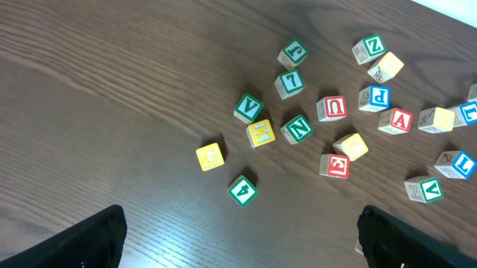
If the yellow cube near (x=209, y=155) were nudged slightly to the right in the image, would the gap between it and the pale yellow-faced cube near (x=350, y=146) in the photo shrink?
Yes
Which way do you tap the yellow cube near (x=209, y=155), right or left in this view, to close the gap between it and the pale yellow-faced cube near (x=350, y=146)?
Right
